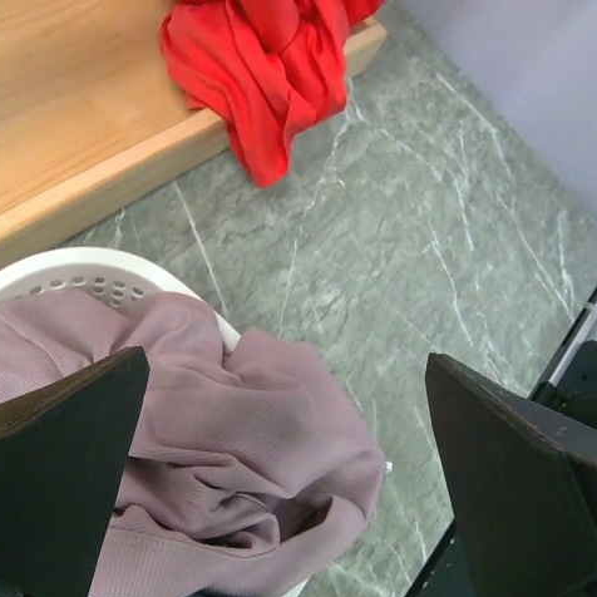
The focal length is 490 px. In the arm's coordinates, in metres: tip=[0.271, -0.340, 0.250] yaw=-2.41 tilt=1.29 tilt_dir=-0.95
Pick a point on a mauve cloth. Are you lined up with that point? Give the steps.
Mauve cloth: at (253, 469)
Going straight down, the gripper lands at: (223, 407)
Error right in the picture ≈ 0.018 m
Error up in the picture ≈ -0.025 m
Picture right, in the arm's axes = (cos(yaw), sin(yaw)) = (cos(-2.41), sin(-2.41)) = (-0.744, -0.668)
Picture up, in the arm's axes = (-sin(yaw), cos(yaw)) = (0.668, -0.744)
Move = error right × picture right + error up × picture up = 0.018 × (-0.744, -0.668) + (-0.025) × (0.668, -0.744) = (-0.030, 0.007) m
Target = tip + move = (0.271, -0.340) + (-0.030, 0.007) = (0.241, -0.333) m
Distance to move = √((-0.030)² + 0.007²) = 0.031 m
Lined up (within 0.02 m)? 0.031 ≥ 0.02, so no
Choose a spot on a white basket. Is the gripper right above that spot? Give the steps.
White basket: at (118, 276)
Going straight down, the gripper lands at: (223, 407)
Error right in the picture ≈ -0.056 m
Error up in the picture ≈ 0.085 m
Picture right, in the arm's axes = (cos(yaw), sin(yaw)) = (cos(-2.41), sin(-2.41)) = (-0.744, -0.668)
Picture up, in the arm's axes = (-sin(yaw), cos(yaw)) = (0.668, -0.744)
Move = error right × picture right + error up × picture up = -0.056 × (-0.744, -0.668) + 0.085 × (0.668, -0.744) = (0.098, -0.026) m
Target = tip + move = (0.271, -0.340) + (0.098, -0.026) = (0.369, -0.366) m
Distance to move = √(0.098² + (-0.026)²) = 0.101 m
Lined up (within 0.02 m)? 0.101 ≥ 0.02, so no
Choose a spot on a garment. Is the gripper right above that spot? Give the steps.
Garment: at (260, 62)
Going straight down, the gripper lands at: (223, 407)
Error right in the picture ≈ 0.013 m
Error up in the picture ≈ 0.254 m
Picture right, in the arm's axes = (cos(yaw), sin(yaw)) = (cos(-2.41), sin(-2.41)) = (-0.744, -0.668)
Picture up, in the arm's axes = (-sin(yaw), cos(yaw)) = (0.668, -0.744)
Move = error right × picture right + error up × picture up = 0.013 × (-0.744, -0.668) + 0.254 × (0.668, -0.744) = (0.160, -0.198) m
Target = tip + move = (0.271, -0.340) + (0.160, -0.198) = (0.431, -0.538) m
Distance to move = √(0.160² + (-0.198)²) = 0.255 m
Lined up (within 0.02 m)? 0.255 ≥ 0.02, so no
